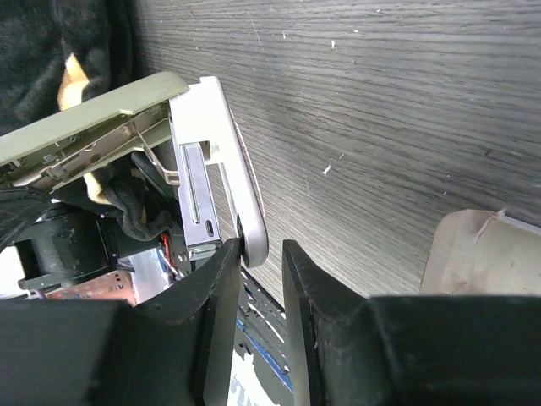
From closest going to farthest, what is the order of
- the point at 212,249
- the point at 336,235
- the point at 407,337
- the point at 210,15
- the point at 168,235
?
the point at 407,337 → the point at 212,249 → the point at 336,235 → the point at 210,15 → the point at 168,235

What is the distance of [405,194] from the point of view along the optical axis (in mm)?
134

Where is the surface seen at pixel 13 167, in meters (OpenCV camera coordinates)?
(-0.108, -0.017, 0.141)

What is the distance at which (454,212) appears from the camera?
11.7 centimetres

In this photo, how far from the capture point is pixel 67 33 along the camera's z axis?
28.9 centimetres

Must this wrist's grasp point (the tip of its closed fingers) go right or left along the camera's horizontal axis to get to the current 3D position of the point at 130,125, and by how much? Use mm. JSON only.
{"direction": "left", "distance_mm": 64}

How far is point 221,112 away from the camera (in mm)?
158

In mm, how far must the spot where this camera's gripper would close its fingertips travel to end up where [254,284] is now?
126

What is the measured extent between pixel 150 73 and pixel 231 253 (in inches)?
11.48

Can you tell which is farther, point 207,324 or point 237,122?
point 237,122

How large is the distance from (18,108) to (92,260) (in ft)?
0.529

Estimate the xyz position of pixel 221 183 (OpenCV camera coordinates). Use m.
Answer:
(-0.036, -0.019, 0.270)

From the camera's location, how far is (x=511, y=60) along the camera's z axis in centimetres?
9.5

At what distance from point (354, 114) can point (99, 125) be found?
11.7cm

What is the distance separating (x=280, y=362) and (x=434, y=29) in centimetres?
24.2

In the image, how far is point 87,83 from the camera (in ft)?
0.981

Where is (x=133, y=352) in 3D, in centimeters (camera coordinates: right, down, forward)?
(-1.6, 1.7, 3.8)

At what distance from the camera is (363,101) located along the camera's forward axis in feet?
0.456

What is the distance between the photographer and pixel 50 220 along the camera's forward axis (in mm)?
330

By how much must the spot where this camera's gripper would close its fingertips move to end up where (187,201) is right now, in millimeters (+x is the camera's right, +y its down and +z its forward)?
(-32, -20, -6)

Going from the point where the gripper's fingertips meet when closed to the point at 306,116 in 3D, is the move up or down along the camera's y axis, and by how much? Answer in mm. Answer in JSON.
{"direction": "up", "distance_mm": 64}

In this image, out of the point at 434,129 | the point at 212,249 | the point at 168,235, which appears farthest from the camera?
the point at 168,235

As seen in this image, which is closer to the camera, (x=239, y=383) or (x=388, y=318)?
(x=388, y=318)

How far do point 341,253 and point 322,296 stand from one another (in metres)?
0.095

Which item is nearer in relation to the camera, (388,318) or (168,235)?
(388,318)

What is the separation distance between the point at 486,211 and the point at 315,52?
10.0cm

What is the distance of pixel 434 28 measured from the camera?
0.359 feet
